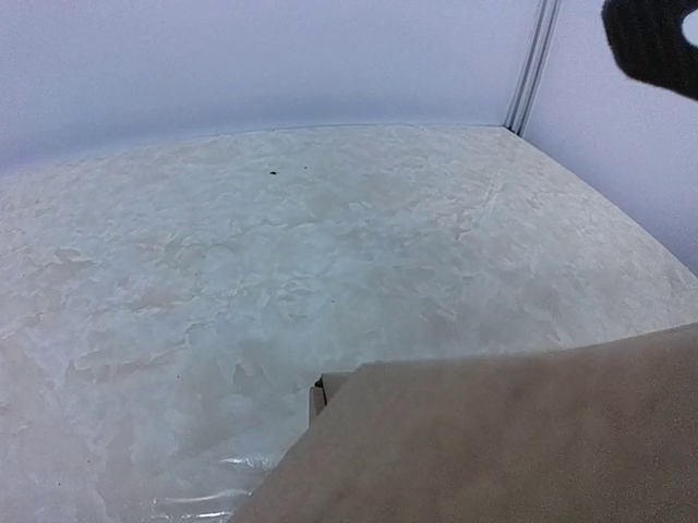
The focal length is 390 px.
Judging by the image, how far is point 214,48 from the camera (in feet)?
1.340

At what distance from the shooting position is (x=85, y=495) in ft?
0.443

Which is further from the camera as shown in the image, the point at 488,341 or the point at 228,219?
the point at 228,219

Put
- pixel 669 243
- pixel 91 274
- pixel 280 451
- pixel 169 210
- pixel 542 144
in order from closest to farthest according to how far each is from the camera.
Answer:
pixel 280 451 → pixel 91 274 → pixel 169 210 → pixel 669 243 → pixel 542 144

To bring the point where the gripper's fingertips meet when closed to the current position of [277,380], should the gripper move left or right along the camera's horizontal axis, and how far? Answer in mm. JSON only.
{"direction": "left", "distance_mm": 42}

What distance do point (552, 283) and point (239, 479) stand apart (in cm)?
28.8

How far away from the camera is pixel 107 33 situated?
1.096ft

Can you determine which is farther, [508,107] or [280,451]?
[508,107]

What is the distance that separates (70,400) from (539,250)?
0.399m

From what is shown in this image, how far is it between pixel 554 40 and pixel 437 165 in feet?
1.333

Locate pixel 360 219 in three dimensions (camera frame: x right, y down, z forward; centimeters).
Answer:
(0.9, -3.8, 34.4)

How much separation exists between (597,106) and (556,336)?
49.1 centimetres

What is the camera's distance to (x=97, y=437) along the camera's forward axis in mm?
160

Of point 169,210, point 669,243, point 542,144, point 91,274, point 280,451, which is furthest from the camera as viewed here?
point 542,144

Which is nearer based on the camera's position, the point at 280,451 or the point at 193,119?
the point at 280,451

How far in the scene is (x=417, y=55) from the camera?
0.526 m

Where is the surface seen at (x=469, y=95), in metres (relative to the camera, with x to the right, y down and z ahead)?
(0.210, -0.294, 0.614)

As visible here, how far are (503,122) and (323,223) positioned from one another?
0.542 m

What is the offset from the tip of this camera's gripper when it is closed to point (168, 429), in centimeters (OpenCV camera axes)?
(-9.7, 3.8, 8.0)

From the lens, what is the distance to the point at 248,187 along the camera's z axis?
36.1 centimetres

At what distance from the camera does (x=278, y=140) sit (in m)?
0.455

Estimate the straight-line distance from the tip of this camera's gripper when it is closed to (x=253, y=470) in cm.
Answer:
10.2

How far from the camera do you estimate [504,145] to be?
561mm

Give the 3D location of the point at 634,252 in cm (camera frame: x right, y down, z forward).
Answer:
(34.1, -1.2, 37.6)

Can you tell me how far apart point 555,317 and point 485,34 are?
1.662 feet

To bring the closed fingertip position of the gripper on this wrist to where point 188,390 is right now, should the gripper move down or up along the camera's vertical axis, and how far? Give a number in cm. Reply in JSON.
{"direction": "down", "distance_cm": 2.1}

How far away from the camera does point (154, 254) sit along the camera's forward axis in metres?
0.275
